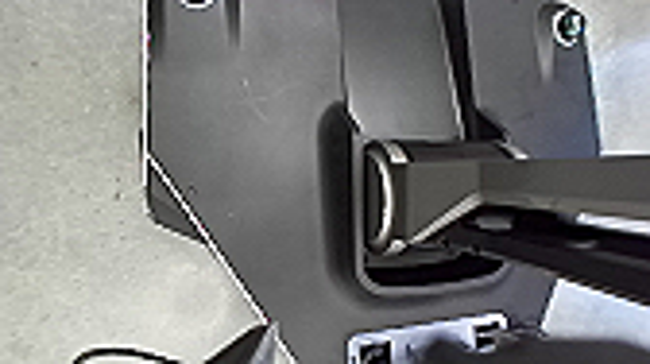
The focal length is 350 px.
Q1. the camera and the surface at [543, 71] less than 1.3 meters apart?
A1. yes

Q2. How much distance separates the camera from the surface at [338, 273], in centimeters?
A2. ~40.2 centimeters

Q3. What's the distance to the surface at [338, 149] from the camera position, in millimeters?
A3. ~413 millimeters

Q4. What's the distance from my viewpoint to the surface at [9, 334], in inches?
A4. ~23.9 inches

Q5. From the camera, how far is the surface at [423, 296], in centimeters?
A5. ~43.0 centimeters

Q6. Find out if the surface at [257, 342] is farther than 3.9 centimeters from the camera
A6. yes

